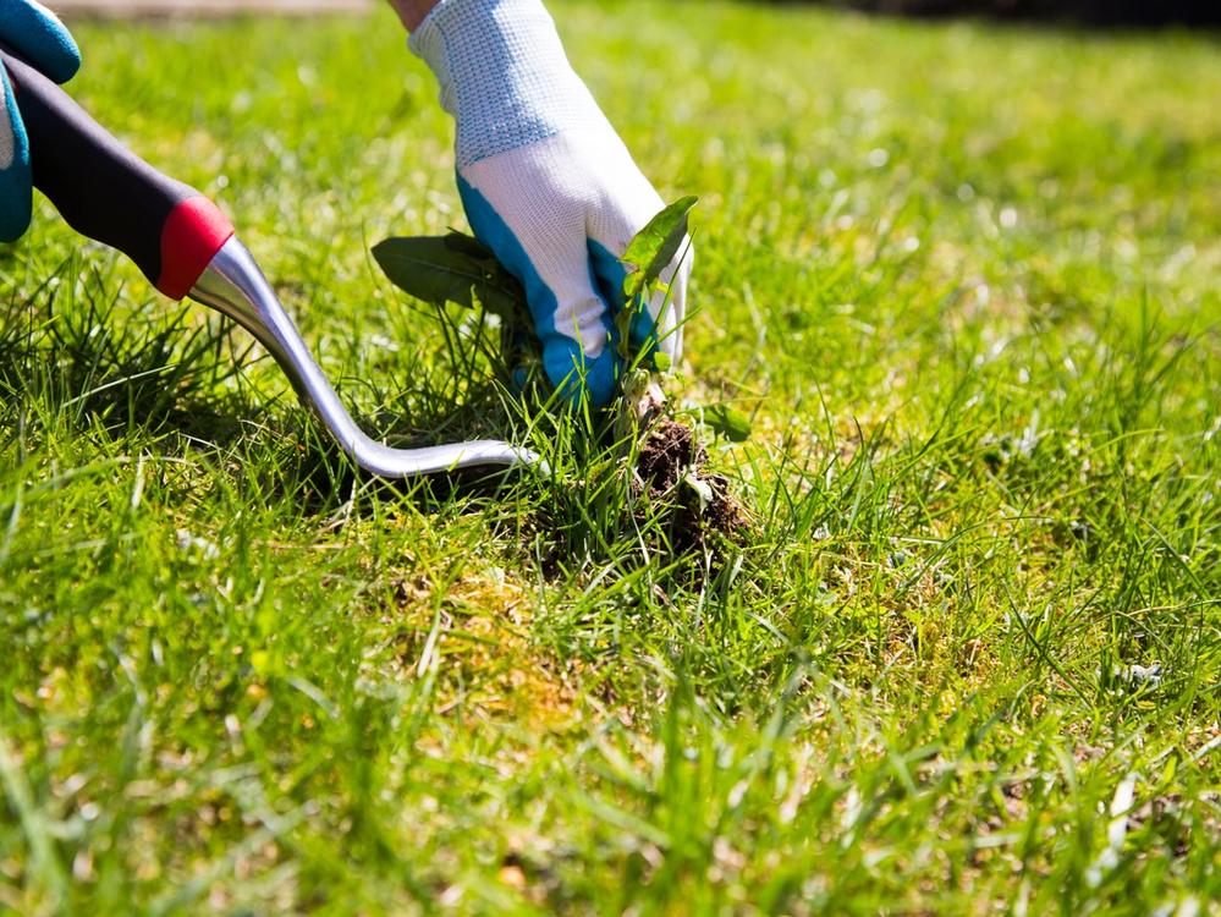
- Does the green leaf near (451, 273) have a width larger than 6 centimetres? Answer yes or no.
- No
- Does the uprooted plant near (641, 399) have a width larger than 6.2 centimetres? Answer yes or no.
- Yes
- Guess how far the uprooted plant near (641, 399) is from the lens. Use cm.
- 95.6 centimetres
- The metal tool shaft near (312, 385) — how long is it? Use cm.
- 18.9 centimetres
